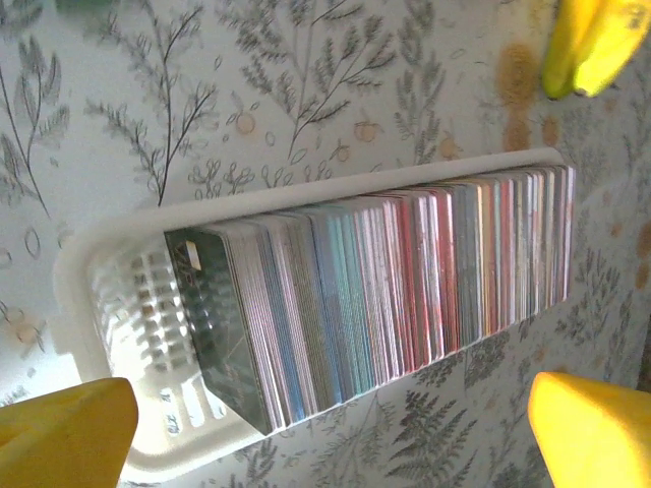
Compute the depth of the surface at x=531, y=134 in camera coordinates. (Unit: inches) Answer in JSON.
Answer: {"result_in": 11.2}
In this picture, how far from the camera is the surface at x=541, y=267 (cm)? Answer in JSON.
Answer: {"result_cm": 22.5}
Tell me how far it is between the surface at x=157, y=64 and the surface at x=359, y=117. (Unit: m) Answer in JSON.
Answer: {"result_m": 0.101}
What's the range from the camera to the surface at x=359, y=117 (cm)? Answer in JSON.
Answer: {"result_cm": 21.4}
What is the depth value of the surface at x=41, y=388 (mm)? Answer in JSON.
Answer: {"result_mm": 163}
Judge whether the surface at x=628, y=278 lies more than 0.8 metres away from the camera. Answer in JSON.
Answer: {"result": false}
